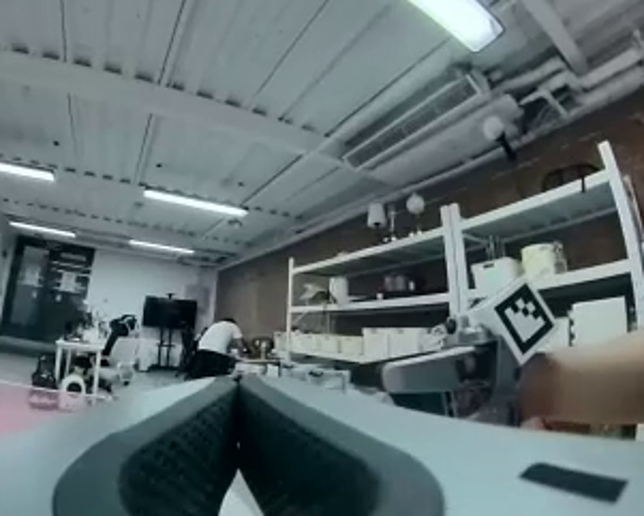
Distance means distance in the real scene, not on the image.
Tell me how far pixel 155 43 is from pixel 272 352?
3.907 metres

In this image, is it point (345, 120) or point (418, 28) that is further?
point (345, 120)

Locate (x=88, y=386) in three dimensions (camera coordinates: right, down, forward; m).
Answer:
(-2.787, 1.701, 3.223)

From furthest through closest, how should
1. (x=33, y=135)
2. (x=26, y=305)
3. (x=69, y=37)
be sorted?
1. (x=26, y=305)
2. (x=33, y=135)
3. (x=69, y=37)

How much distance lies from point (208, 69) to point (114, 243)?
359.2cm

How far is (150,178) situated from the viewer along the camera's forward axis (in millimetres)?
3436

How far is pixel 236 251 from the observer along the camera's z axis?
518.9cm

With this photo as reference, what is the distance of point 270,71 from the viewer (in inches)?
79.13

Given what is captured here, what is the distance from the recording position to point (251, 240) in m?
5.195

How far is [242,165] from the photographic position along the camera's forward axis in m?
3.270

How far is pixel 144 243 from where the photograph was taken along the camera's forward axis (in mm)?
4361

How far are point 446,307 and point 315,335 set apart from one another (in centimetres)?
120.7

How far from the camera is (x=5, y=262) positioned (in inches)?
146.24

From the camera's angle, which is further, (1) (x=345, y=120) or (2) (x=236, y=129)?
(1) (x=345, y=120)

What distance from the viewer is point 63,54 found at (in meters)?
1.489

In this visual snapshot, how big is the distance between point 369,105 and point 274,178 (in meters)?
1.496

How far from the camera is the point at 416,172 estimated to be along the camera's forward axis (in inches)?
115.65

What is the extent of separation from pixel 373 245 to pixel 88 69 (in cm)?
317.1

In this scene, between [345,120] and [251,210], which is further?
[251,210]

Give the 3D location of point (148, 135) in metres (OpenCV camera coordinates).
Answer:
(-1.578, -1.144, 2.569)

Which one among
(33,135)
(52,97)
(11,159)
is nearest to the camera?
(52,97)

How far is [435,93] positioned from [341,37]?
29.02 inches

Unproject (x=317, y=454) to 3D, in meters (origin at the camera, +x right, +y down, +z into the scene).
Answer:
(0.001, 0.058, 0.090)
